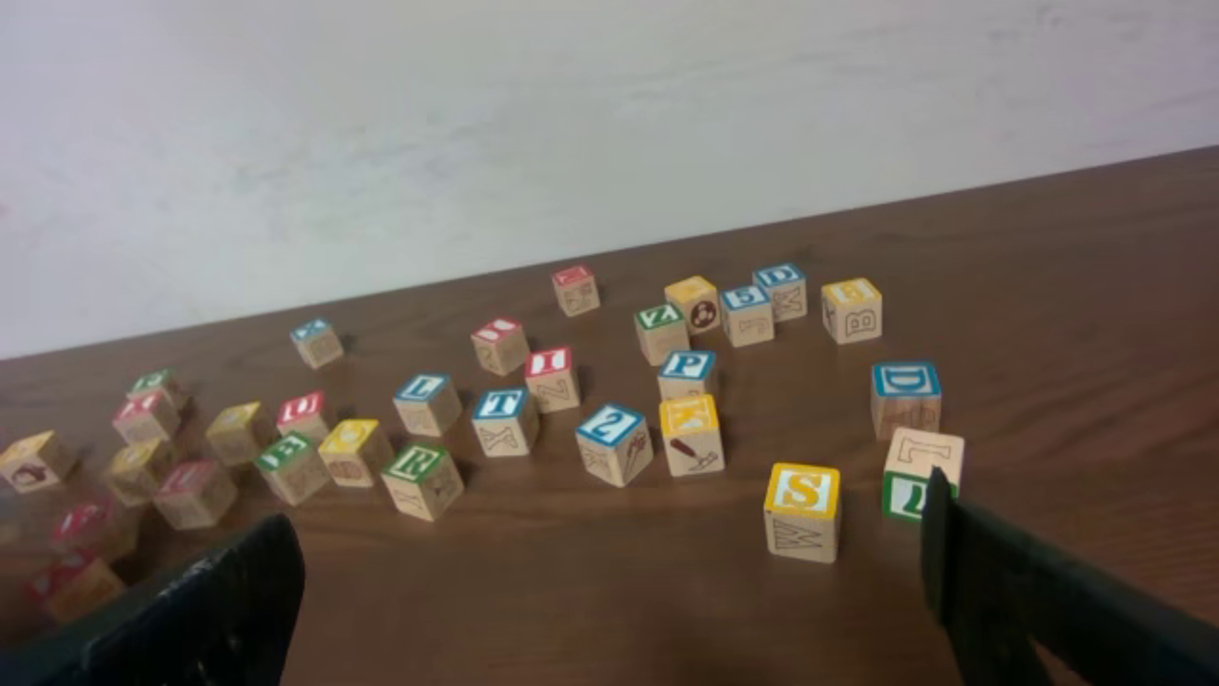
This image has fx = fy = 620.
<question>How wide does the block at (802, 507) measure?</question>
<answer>Probably around 3.2 centimeters.</answer>
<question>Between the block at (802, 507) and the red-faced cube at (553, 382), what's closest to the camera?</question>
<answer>the block</answer>
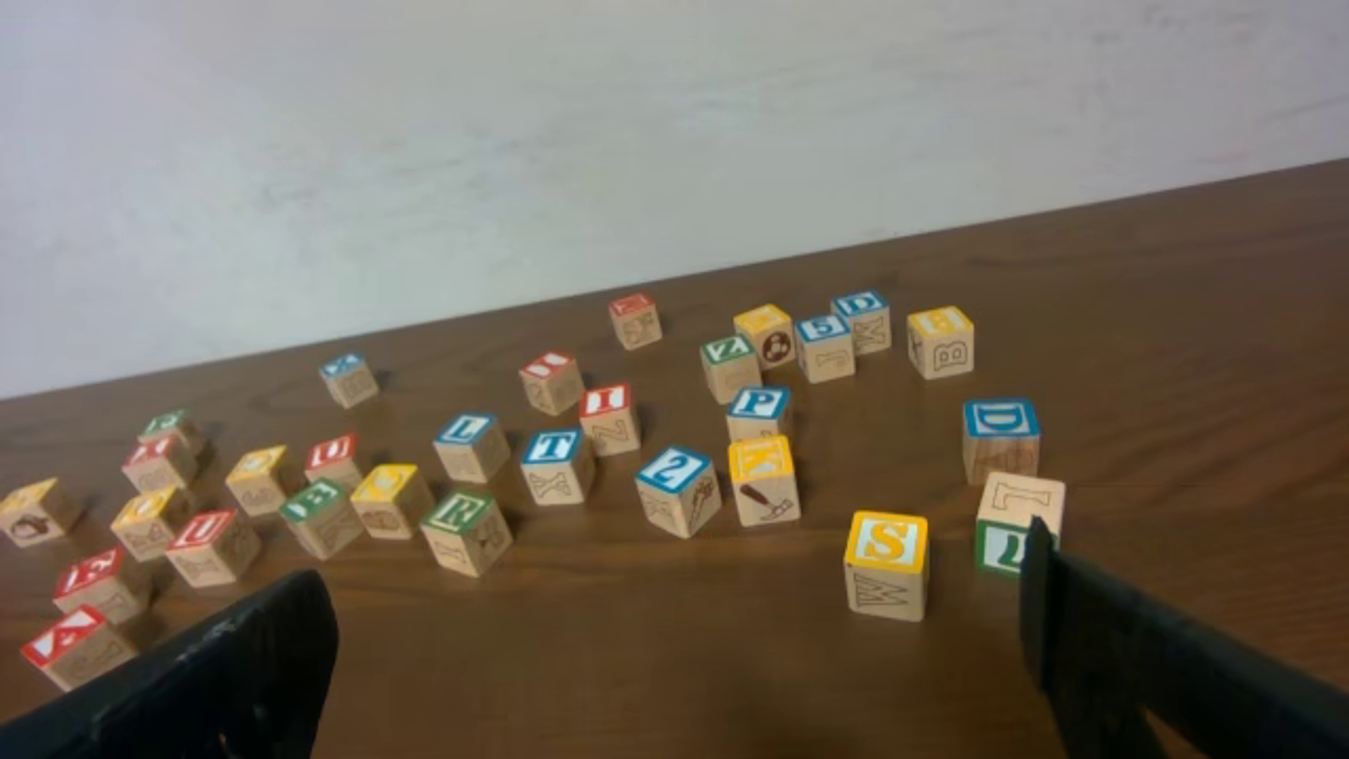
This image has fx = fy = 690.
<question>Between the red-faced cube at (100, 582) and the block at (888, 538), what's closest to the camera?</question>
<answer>the block</answer>
